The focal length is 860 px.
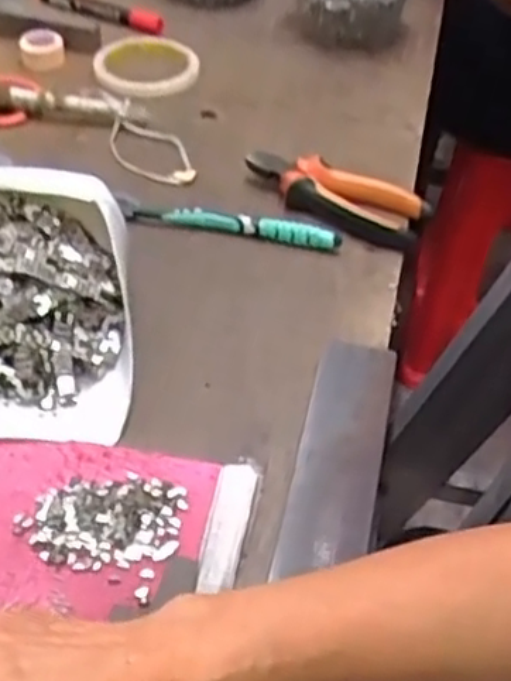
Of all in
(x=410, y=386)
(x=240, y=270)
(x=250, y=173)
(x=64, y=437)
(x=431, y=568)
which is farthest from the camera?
(x=410, y=386)

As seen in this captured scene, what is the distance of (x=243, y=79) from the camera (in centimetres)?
81.7

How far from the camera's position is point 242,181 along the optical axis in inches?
28.19

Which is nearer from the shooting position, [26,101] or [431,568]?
[431,568]

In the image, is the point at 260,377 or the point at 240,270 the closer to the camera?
the point at 260,377

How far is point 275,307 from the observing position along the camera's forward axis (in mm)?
605

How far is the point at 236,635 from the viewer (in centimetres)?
34.2

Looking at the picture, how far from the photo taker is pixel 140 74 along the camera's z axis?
86.7 cm

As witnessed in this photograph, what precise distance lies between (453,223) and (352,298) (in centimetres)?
108.4

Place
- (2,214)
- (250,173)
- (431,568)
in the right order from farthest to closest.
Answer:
(250,173) > (2,214) > (431,568)

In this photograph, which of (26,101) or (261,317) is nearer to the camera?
(261,317)

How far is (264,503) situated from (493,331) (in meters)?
0.494

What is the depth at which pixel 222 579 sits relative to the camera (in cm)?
43.8

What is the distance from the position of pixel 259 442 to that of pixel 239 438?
0.50 inches

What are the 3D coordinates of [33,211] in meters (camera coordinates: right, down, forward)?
(-0.143, -0.082, 0.567)

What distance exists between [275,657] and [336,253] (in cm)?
36.7

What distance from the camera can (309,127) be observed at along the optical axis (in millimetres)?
799

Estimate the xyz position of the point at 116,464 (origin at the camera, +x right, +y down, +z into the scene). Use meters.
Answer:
(-0.079, 0.070, 0.485)

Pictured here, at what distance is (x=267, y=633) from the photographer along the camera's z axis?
0.344m

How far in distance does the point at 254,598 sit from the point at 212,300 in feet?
0.902

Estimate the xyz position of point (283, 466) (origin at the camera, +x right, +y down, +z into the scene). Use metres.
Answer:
(0.016, 0.075, 0.504)

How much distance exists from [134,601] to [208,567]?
41 millimetres

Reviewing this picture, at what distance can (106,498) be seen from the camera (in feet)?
1.505
